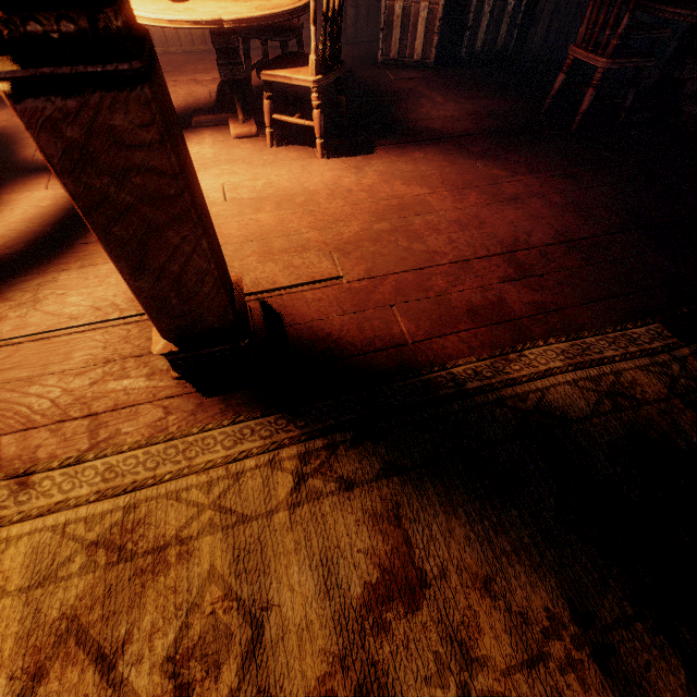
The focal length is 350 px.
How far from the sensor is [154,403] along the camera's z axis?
1460 mm

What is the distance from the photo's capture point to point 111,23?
0.71 m

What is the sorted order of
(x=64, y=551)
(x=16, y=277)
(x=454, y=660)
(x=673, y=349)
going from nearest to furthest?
(x=454, y=660), (x=64, y=551), (x=673, y=349), (x=16, y=277)

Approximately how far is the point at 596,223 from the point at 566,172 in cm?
68

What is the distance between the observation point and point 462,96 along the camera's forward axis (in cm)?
365

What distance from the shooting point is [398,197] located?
8.04 feet

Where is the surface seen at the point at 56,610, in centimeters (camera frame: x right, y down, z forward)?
(-86, 77, 102)

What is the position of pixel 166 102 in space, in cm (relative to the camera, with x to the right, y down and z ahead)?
(-48, -65, 92)

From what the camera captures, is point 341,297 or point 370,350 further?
point 341,297

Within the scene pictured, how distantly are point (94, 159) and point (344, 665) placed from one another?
1469mm

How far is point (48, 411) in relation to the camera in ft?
4.70

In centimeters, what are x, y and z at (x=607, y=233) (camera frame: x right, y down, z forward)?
(166, -74, 223)

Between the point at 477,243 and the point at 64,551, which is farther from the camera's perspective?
the point at 477,243

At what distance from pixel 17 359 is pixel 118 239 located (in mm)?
1063

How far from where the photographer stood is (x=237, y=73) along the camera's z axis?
2.87 meters

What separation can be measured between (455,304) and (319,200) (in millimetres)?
1239

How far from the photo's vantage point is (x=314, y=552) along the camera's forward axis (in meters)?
1.11

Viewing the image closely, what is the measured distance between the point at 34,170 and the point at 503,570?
12.4ft

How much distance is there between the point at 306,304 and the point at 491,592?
139cm

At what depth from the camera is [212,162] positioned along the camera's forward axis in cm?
271

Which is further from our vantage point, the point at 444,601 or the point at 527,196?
the point at 527,196

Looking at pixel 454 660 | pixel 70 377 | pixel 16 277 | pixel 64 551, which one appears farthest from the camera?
pixel 16 277

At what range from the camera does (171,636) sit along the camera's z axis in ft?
3.25
